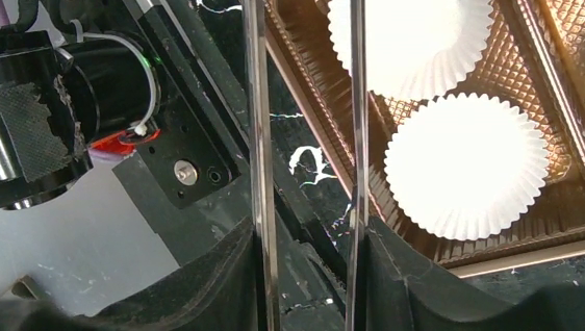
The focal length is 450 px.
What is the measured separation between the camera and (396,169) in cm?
23.1

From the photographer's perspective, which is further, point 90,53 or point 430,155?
point 90,53

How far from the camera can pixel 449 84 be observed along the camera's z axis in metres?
0.205

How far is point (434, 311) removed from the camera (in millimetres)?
65

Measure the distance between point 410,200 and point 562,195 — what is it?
0.232ft

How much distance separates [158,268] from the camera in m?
0.406

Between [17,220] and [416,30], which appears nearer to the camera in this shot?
[416,30]

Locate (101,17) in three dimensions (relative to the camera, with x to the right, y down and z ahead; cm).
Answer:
(-13.1, -10.2, 31.7)

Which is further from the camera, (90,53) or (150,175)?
(150,175)

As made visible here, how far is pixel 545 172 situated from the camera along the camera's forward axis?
0.650 feet

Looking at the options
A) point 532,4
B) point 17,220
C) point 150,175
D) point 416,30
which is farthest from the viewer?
point 17,220

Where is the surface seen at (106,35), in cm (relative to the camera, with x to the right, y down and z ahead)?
(-12.4, -8.7, 30.7)

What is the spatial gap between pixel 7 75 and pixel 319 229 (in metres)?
0.198

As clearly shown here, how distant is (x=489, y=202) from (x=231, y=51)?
0.177 meters

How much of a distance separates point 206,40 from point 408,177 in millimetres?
159

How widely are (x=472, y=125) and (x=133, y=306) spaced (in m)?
0.177

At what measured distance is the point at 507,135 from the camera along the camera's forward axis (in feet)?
0.662

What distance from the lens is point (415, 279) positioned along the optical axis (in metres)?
0.087

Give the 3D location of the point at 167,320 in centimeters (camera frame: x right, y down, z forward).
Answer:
(-1.7, 2.1, 6.3)

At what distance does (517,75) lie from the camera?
194 mm

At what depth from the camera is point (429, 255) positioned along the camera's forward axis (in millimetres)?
230

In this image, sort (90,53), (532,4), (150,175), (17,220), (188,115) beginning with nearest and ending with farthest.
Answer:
(532,4)
(90,53)
(188,115)
(150,175)
(17,220)

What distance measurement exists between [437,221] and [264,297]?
0.441 feet
